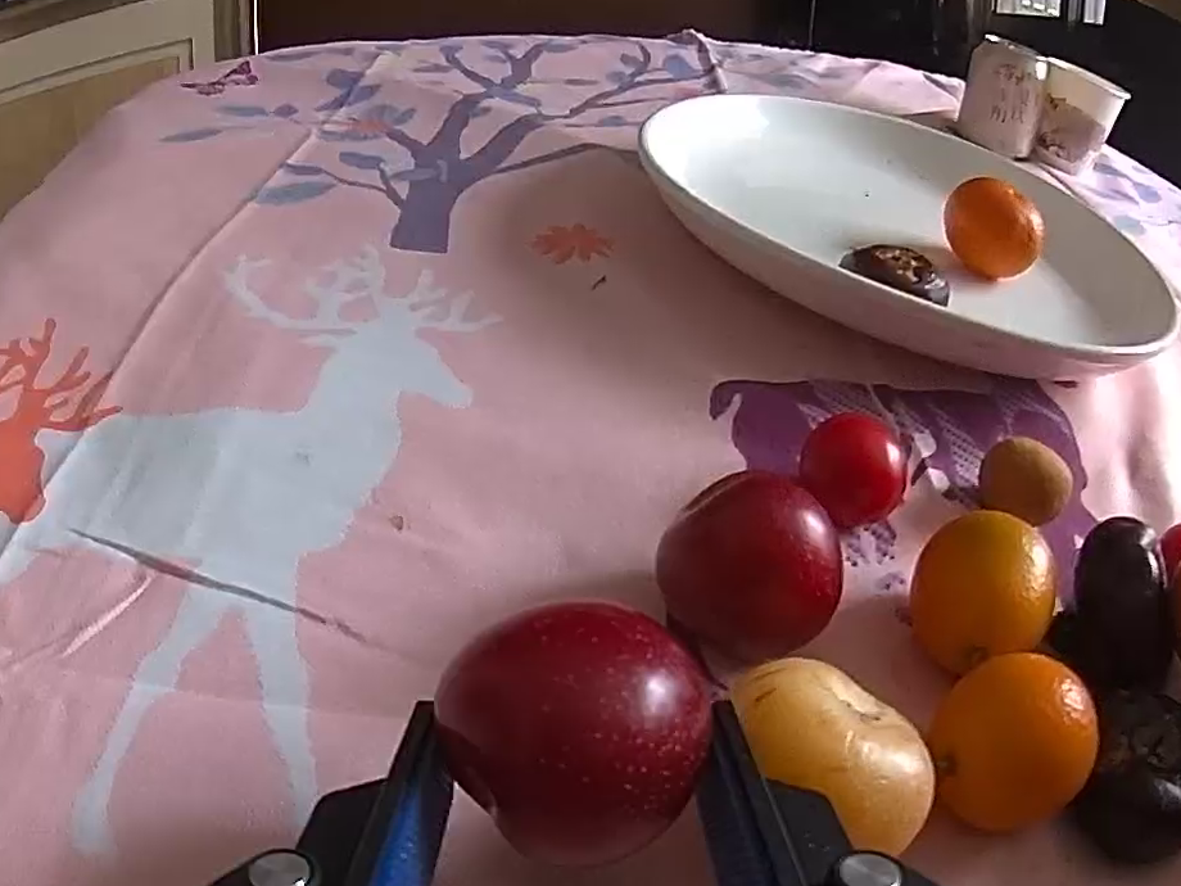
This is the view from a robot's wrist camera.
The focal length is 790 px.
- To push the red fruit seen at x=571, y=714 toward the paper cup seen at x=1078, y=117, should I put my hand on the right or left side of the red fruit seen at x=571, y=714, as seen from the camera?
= left
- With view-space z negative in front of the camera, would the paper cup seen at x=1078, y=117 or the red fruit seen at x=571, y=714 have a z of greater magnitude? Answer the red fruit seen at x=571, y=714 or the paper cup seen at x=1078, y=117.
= the paper cup
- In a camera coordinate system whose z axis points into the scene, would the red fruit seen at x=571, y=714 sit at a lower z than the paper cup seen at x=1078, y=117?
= yes
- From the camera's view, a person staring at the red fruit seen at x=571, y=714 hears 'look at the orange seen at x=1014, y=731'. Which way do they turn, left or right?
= right
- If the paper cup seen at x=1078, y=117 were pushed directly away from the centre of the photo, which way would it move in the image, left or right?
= right
